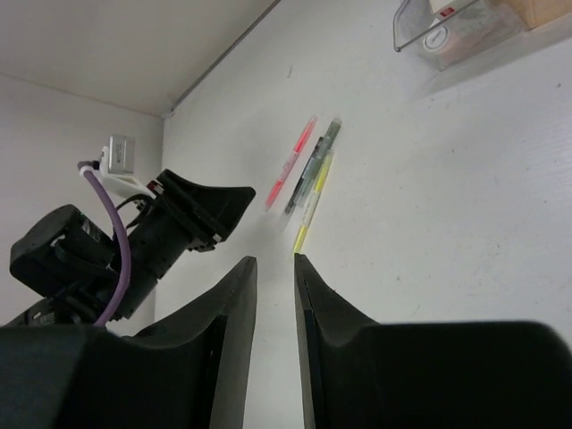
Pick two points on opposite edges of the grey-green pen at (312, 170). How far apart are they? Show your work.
Physical span ≈ 12.1 cm
Opposite edges: (297, 203), (338, 118)
Apparent span = √((338 - 297)² + (203 - 118)²) = 94 px
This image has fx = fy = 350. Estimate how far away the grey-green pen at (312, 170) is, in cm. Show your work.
Distance = focal length · physical span / apparent span = 350 · 12.1 / 94 = 45.1 cm
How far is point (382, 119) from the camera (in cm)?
38.5
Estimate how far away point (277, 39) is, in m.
0.564
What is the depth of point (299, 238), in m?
0.460
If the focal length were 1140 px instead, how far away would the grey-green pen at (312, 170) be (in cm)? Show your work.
Distance = focal length · physical span / apparent span = 1140 · 12.1 / 94 = 146.7 cm
